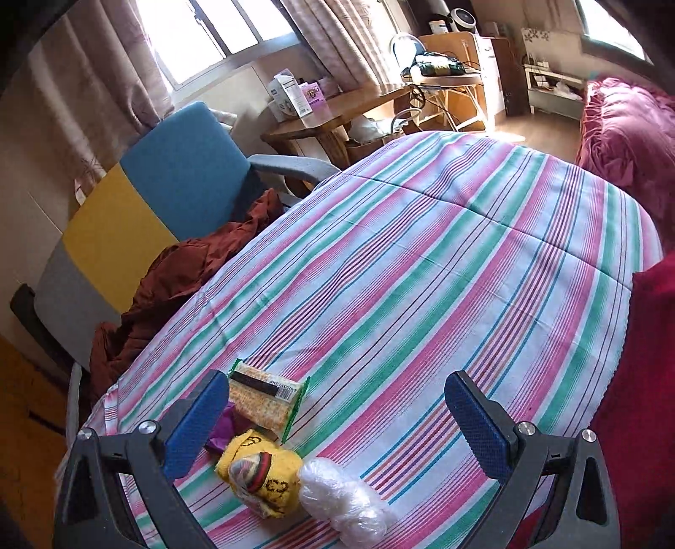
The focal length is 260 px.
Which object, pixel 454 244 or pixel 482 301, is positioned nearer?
pixel 482 301

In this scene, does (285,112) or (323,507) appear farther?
(285,112)

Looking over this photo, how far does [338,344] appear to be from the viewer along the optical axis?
0.245 metres

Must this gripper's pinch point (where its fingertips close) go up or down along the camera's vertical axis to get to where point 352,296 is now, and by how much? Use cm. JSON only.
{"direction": "up", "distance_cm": 3.6}

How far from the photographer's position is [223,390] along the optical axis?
0.104 metres

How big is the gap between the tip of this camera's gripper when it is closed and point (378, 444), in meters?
0.095

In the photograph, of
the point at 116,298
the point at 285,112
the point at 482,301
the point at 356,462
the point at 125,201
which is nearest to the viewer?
the point at 356,462

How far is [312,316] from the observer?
28.1 centimetres

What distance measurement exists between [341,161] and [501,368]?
808 mm

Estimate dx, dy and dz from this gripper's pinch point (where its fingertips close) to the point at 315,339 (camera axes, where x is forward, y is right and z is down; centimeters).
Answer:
(13.0, -2.2, 0.8)

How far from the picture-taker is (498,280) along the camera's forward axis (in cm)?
21.4

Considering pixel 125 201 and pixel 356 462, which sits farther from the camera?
pixel 125 201

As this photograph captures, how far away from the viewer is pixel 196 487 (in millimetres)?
195

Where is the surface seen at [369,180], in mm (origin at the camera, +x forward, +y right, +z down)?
(403, 55, -192)

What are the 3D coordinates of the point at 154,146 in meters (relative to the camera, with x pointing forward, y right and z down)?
(0.629, -0.638, -0.524)

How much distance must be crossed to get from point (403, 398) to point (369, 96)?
1058 millimetres

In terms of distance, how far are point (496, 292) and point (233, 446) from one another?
0.263 metres

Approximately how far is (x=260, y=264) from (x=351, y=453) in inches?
11.47

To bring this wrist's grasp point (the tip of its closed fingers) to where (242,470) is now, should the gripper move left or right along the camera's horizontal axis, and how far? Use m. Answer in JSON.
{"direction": "left", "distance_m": 0.067}

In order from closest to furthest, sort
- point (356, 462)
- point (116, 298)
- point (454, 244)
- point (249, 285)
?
point (356, 462), point (454, 244), point (249, 285), point (116, 298)

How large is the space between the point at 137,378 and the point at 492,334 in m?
0.522

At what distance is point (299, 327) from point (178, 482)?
9.76 inches

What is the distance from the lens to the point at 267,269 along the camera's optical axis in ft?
1.185

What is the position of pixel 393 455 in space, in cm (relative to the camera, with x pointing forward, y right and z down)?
(16.4, 4.3, 11.8)

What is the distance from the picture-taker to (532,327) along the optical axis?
6.80 inches

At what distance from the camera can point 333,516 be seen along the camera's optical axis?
122 millimetres

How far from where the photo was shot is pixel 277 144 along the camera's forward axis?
3.404 feet
